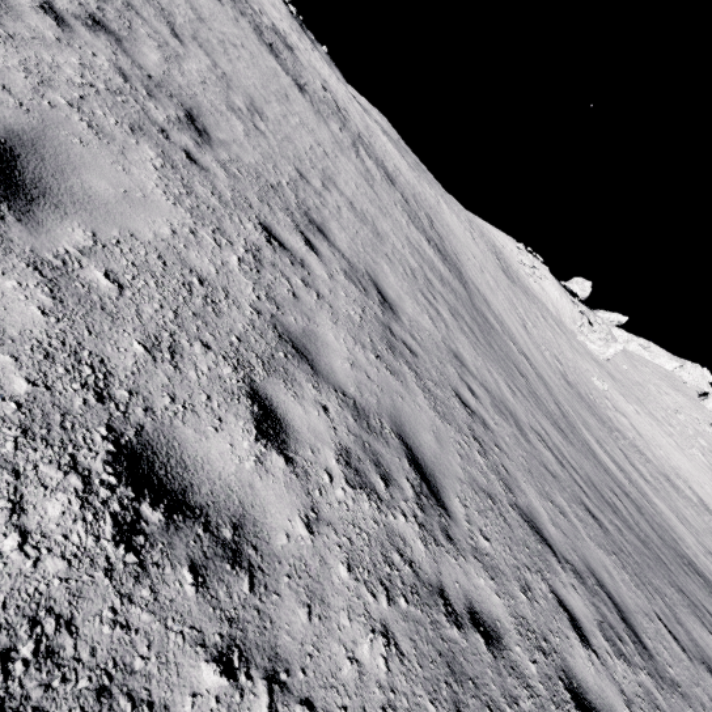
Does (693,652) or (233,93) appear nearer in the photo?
(693,652)

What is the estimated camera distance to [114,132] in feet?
13.4

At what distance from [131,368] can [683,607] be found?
11.8m

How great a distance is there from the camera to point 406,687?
2.40 m

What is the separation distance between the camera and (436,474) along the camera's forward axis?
4.49 metres

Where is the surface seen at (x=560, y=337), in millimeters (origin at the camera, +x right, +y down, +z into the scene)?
(18020, -1741, 37764)

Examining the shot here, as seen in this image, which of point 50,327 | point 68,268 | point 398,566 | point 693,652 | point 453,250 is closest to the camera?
point 50,327

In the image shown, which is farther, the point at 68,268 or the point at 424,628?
the point at 424,628

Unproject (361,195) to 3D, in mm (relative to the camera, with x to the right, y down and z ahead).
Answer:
(160, -4887, 12626)

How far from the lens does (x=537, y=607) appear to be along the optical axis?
4.22 metres

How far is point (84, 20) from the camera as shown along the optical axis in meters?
5.48

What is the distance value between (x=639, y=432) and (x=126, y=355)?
129 ft

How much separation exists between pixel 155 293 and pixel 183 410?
1016mm

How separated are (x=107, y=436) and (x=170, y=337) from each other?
3.13 ft

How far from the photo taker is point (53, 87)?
148 inches

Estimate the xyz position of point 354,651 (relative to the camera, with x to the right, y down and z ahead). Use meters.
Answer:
(-0.02, 1.59, 2.30)

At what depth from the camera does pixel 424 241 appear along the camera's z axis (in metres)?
16.5

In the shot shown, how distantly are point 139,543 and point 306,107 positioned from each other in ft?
51.5

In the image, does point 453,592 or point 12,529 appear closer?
point 12,529

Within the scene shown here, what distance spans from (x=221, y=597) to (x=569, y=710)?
10.7 feet

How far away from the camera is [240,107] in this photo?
8.56m

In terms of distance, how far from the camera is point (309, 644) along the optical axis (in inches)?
83.6

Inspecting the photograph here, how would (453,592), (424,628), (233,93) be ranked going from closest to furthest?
1. (424,628)
2. (453,592)
3. (233,93)
